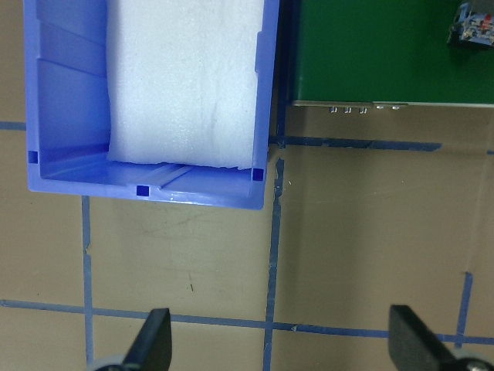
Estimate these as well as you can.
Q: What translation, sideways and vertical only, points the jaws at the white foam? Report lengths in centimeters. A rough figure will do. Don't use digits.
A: nine centimetres left, then eighteen centimetres up
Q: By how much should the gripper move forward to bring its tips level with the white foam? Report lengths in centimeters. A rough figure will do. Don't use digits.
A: twenty-five centimetres
